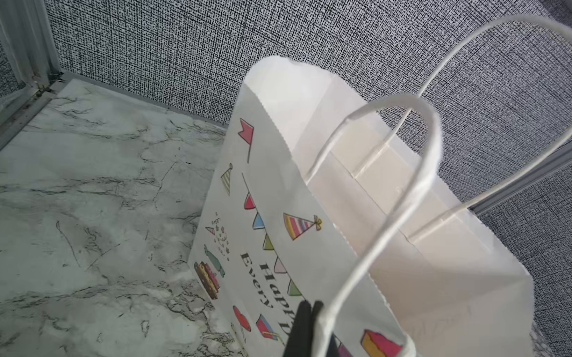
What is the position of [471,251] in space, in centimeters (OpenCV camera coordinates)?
(15.4, 5.7, 17.9)

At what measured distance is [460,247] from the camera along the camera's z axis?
0.600ft

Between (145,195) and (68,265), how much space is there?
10.3 centimetres

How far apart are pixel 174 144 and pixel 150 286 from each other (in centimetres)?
21.4

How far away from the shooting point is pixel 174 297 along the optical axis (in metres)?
0.288

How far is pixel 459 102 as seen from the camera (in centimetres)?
47.4

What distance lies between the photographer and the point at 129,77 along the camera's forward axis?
1.457ft

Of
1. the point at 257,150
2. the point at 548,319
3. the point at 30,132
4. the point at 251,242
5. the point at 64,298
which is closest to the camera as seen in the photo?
the point at 257,150

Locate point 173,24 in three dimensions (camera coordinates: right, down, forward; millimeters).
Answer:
(-174, -227, 390)

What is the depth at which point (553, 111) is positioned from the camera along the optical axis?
48.9 cm

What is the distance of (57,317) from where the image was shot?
0.247 m

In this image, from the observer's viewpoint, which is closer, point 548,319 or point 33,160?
point 33,160

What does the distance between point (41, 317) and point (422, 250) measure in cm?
36.2

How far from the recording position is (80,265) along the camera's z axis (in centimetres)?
27.5

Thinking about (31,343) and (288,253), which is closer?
(288,253)

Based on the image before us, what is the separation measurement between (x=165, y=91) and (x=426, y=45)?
0.486 meters

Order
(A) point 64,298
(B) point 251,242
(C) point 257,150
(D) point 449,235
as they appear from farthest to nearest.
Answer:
1. (A) point 64,298
2. (D) point 449,235
3. (B) point 251,242
4. (C) point 257,150

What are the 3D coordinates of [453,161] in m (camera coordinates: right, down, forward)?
(0.468, -0.045, 0.607)

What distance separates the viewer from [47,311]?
24.6 cm

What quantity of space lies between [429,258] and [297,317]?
0.176 m

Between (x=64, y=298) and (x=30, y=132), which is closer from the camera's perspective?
(x=64, y=298)

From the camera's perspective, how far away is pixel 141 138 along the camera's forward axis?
394mm

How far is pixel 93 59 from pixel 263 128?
1.514ft
